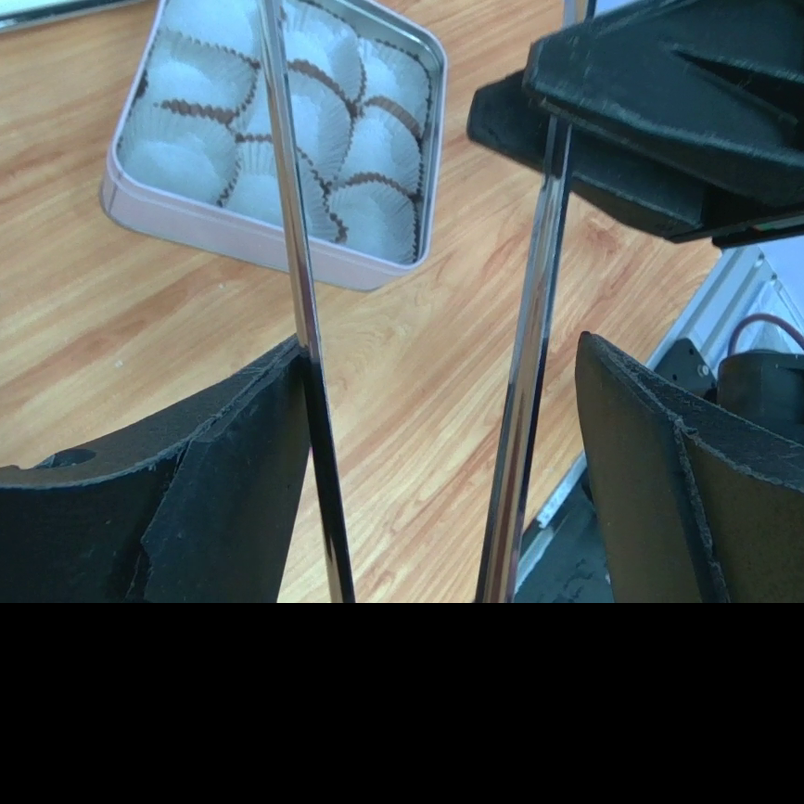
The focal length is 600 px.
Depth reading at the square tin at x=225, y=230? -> Somewhere near 32.9 cm.
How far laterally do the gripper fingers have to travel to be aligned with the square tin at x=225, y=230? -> 12.4 cm left, more or less.
